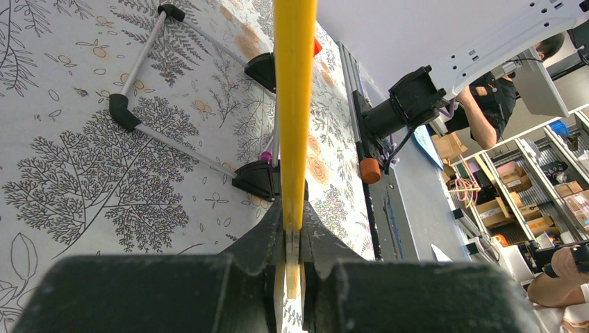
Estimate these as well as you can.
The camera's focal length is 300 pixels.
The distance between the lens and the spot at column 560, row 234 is 325.3 cm.
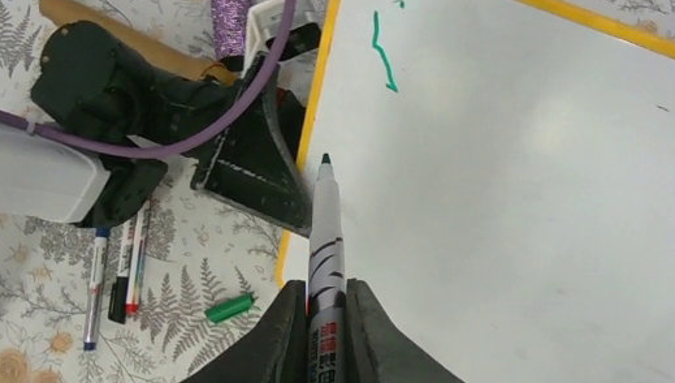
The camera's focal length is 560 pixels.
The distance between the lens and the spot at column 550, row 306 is 34.5 cm.
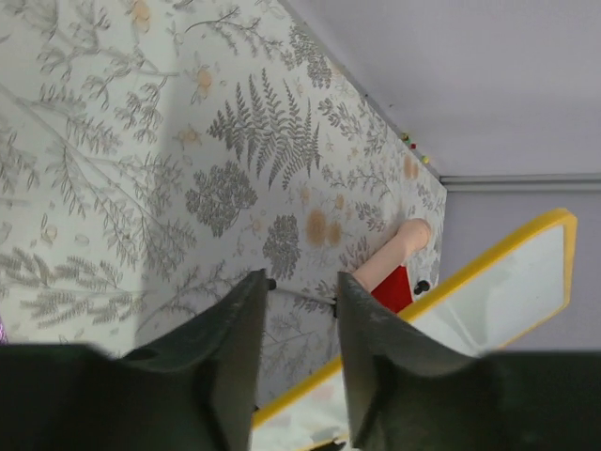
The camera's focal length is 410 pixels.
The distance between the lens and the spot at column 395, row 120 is 61.8 cm.
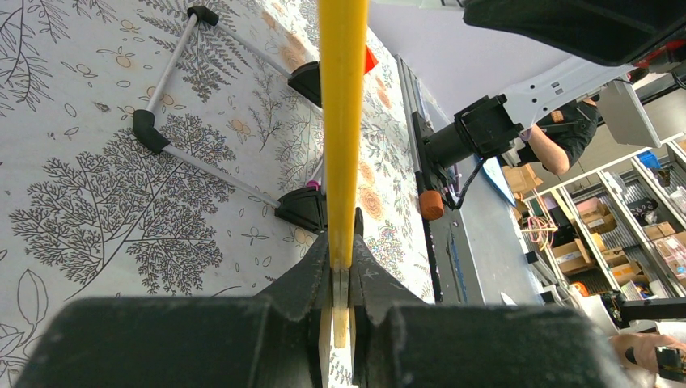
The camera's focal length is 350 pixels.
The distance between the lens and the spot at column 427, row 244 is 43.4 cm.
